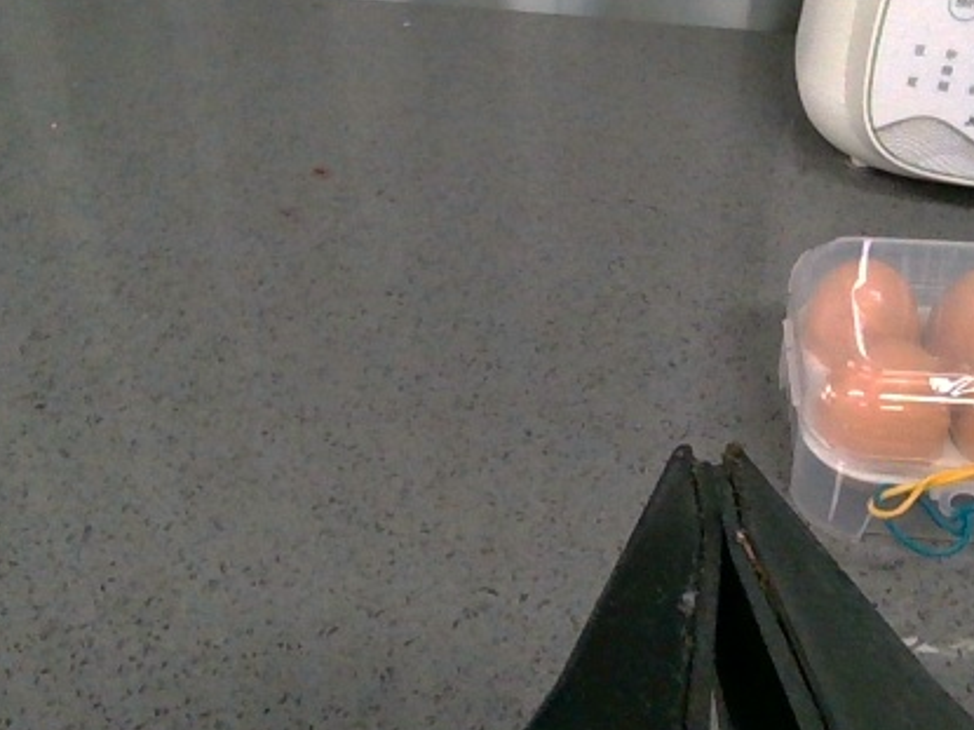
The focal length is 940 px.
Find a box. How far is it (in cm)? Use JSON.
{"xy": [947, 365], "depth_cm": 31.3}
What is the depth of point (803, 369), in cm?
31.1
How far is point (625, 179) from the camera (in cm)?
51.9
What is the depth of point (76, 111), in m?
0.56
